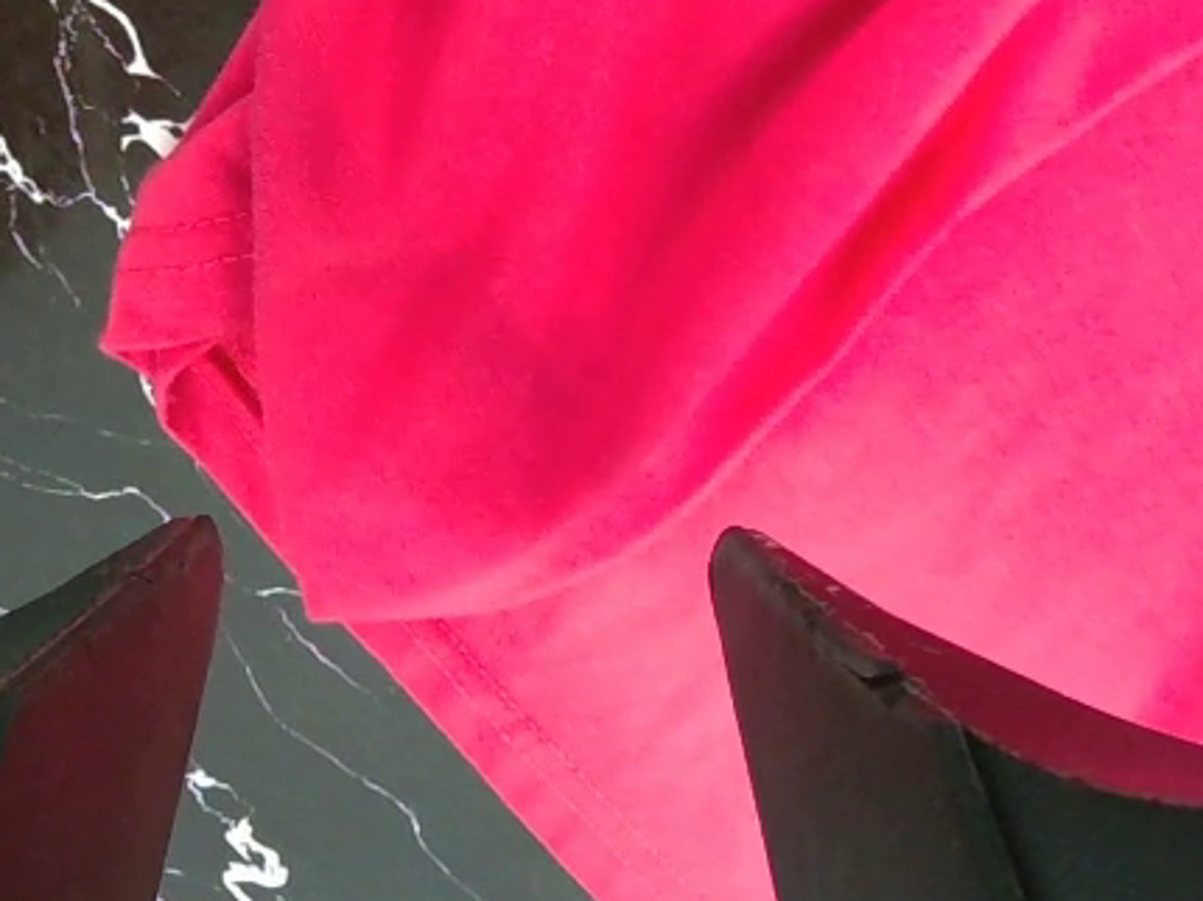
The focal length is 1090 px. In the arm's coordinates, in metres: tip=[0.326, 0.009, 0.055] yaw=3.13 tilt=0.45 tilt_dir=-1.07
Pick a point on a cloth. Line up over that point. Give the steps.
Cloth: at (826, 141)
Going straight down, the gripper lands at: (498, 484)
Error right in the picture: about 0.040 m
Error up in the picture: about 0.054 m
Picture right, in the arm's axes = (cos(yaw), sin(yaw)) = (cos(3.13), sin(3.13)) = (-1.000, 0.012)
Picture up, in the arm's axes = (-sin(yaw), cos(yaw)) = (-0.012, -1.000)
Move = error right * picture right + error up * picture up = 0.040 * (-1.000, 0.012) + 0.054 * (-0.012, -1.000) = (-0.041, -0.054) m
New position = tip + move = (0.326, 0.009) + (-0.041, -0.054) = (0.285, -0.045) m
Length of the move = sqrt((-0.041)^2 + (-0.054)^2) = 0.068 m
Lined up before moving (within 0.02 m)? 0.068 >= 0.02, so no
